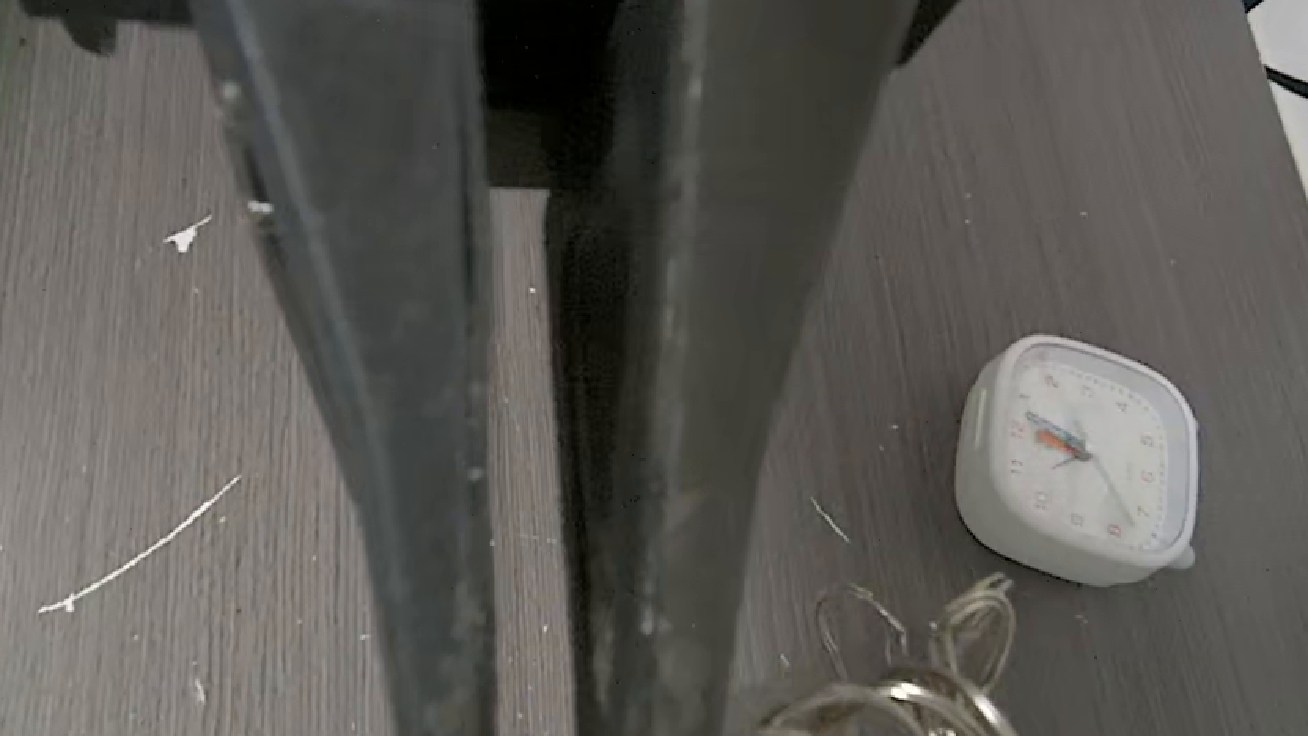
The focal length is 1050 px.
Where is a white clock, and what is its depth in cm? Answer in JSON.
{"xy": [1080, 439], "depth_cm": 46.1}
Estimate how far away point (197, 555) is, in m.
0.387
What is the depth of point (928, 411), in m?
0.490
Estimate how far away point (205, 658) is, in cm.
37.6
